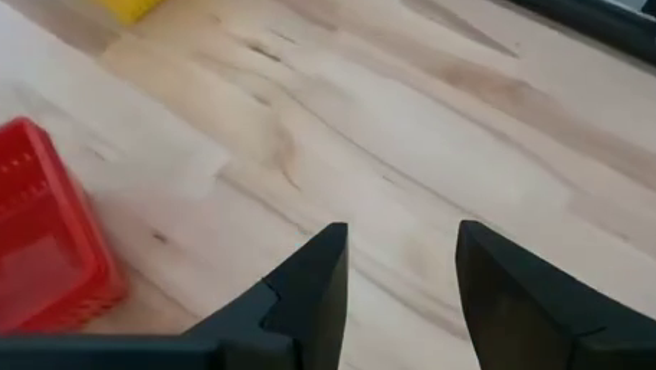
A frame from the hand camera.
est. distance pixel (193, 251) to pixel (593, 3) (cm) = 34
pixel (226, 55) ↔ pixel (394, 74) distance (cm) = 13
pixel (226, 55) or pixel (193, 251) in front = pixel (193, 251)
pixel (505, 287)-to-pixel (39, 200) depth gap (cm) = 24
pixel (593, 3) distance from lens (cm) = 34
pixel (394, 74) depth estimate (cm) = 35
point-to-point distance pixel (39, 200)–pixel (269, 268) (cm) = 16
